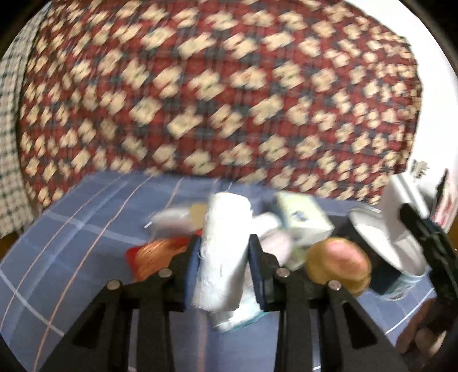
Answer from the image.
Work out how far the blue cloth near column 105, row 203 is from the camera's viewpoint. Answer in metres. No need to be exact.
About 0.31 m
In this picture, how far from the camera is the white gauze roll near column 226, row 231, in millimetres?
About 106 mm
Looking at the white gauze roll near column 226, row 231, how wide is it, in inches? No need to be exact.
About 1 in
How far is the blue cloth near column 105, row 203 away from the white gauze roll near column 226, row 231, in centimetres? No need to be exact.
About 33 cm
